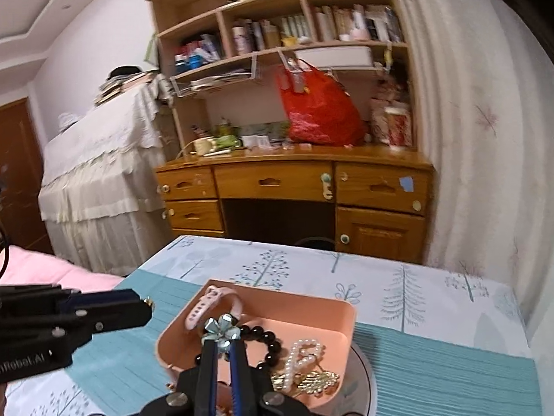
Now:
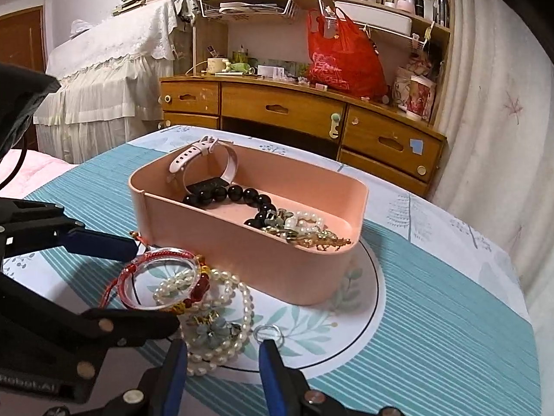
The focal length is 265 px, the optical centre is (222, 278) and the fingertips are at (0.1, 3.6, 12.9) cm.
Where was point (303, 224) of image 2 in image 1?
[305, 353]
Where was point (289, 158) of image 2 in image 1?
[286, 293]
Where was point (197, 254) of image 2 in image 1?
[223, 405]
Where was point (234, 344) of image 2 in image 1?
out of view
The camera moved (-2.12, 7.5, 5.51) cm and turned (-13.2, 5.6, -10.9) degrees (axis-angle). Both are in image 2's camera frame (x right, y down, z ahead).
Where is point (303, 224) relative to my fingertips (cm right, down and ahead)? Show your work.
In image 1: (305, 353)
Lens distortion: too large to triangulate
Depth by eye ≈ 21.9 cm
Right of the camera ≈ 7.1 cm
Down from the camera ≈ -4.7 cm
From the fingertips = (right, down, depth) - fingertips = (7.1, -4.7, 21.9) - (0.1, 3.6, 12.9) = (7.0, -8.3, 9.0) cm
Would the fingertips close on that exact spot? no
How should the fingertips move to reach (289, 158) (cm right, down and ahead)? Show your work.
In image 1: (286, 293)
Lens distortion: too large to triangulate
Depth by eye ≈ 22.7 cm
Right of the camera ≈ 6.4 cm
Down from the camera ≈ -11.4 cm
From the fingertips = (right, down, depth) - fingertips = (6.4, -11.4, 22.7) - (0.1, 3.6, 12.9) = (6.3, -15.0, 9.8) cm
Would the fingertips close on that exact spot? no
